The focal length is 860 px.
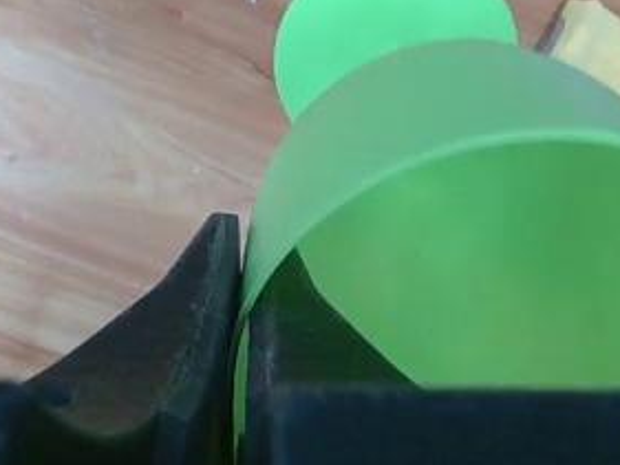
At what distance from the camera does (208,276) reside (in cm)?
11.5

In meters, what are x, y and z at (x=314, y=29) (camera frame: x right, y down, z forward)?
(0.001, -0.062, 0.259)

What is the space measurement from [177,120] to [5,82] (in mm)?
93

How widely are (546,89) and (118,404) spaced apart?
7.5 cm

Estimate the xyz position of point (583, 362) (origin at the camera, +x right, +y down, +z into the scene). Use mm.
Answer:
(51, 24, 164)

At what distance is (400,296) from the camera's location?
0.179 metres

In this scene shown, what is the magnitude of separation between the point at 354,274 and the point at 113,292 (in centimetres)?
30.9

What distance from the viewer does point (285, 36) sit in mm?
260

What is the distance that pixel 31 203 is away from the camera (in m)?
0.452

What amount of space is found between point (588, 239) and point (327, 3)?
0.407ft

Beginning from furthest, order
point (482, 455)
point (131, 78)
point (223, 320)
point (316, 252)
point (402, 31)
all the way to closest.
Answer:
point (131, 78) → point (402, 31) → point (316, 252) → point (223, 320) → point (482, 455)

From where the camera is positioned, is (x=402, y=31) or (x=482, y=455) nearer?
(x=482, y=455)

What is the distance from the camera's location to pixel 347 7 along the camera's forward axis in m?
0.257

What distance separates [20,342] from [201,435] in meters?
0.410

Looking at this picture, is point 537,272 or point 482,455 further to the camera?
point 537,272

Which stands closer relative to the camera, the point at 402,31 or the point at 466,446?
the point at 466,446

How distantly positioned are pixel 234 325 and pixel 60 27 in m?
0.366

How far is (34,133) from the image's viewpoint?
17.62 inches

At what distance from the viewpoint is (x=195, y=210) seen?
0.462 metres

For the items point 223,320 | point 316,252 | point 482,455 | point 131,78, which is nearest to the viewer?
point 482,455

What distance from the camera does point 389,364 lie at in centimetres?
8.6

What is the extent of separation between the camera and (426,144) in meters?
0.106

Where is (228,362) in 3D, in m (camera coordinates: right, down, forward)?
(-0.010, 0.016, 0.108)
